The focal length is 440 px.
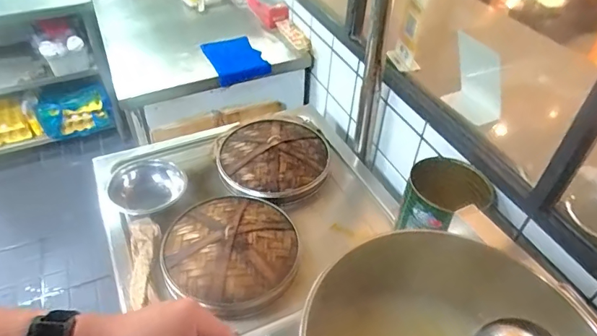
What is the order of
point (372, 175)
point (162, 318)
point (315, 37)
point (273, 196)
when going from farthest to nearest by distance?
point (315, 37) > point (372, 175) > point (273, 196) > point (162, 318)

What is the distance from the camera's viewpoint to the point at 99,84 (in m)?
1.990

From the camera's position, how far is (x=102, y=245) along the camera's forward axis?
2005mm

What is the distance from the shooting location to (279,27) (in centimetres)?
153.0

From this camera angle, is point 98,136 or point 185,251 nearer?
point 185,251

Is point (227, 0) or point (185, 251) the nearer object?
point (185, 251)

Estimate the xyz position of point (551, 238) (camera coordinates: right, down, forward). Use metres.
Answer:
(0.441, 0.123, 0.796)

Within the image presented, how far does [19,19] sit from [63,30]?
15.8 centimetres

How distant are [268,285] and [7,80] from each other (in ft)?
5.675

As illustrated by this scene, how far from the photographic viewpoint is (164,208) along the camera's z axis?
99.6cm

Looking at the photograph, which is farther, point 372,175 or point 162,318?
point 372,175

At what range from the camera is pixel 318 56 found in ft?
4.551

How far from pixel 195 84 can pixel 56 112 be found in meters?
0.976

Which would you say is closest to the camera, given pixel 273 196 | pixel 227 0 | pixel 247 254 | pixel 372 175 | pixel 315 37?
pixel 247 254

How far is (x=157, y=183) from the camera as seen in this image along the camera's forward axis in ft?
3.421

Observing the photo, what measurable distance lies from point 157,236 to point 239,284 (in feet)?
0.811

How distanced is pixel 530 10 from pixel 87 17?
2.201 meters

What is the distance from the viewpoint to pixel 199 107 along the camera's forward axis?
1.346 m

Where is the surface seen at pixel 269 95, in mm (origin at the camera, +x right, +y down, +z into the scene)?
(-96, -238, 1437)

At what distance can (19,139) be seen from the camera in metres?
1.927

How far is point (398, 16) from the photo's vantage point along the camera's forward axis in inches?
43.88

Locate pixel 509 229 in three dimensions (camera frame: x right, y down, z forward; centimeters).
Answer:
(39.2, 11.4, 84.5)

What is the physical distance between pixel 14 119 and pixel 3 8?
468 mm
